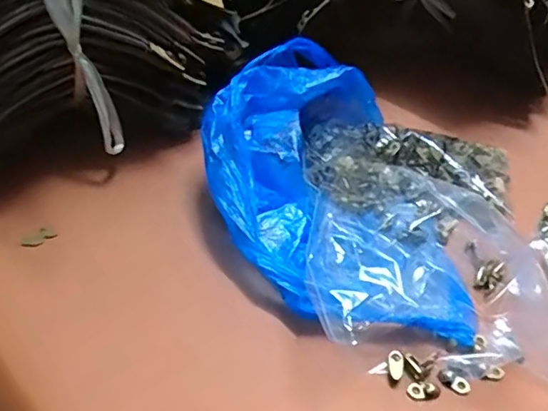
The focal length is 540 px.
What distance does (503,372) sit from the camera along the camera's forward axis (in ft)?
1.03

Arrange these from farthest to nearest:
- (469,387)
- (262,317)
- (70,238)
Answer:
(70,238), (262,317), (469,387)

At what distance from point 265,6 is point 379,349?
0.32 meters

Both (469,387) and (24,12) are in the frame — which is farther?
(24,12)

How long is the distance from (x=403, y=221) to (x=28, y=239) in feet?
0.89

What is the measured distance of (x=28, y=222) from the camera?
0.39m

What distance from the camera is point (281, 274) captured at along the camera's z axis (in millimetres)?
335

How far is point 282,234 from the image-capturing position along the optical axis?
1.178 feet

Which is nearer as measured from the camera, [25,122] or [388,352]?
[388,352]

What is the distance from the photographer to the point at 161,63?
0.41 m

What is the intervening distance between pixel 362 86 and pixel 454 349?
0.23 m

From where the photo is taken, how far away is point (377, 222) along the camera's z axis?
15.54 inches

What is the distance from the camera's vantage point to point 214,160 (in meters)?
0.37

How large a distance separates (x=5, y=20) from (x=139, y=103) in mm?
113

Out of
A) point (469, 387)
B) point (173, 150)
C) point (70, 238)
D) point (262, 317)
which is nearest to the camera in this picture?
point (469, 387)

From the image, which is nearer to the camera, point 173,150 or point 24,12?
point 24,12

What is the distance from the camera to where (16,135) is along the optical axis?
0.41 metres

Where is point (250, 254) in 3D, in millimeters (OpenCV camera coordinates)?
(-15, 31, 338)

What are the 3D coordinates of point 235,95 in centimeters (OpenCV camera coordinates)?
(-2.7, -7.9, 38.6)

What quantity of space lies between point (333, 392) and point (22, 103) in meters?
0.28

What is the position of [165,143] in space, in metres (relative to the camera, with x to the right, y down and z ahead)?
(-0.090, -0.052, 0.448)

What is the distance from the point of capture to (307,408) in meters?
0.31

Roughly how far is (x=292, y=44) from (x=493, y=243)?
0.694ft
